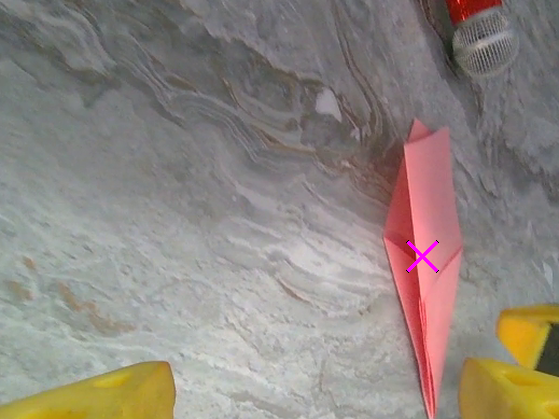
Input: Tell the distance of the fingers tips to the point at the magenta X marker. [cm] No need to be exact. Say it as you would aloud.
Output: Twenty centimetres
